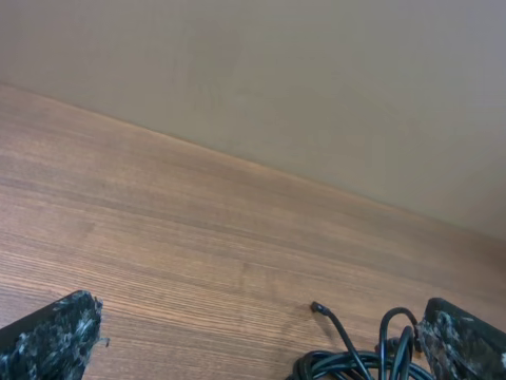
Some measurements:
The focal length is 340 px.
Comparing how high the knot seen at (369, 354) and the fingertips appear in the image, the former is lower.
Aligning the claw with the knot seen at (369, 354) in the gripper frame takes 3.6 inches to the right and 7.3 inches down.
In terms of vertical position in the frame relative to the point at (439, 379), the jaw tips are further up.
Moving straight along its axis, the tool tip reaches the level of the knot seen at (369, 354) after 5.3 inches.
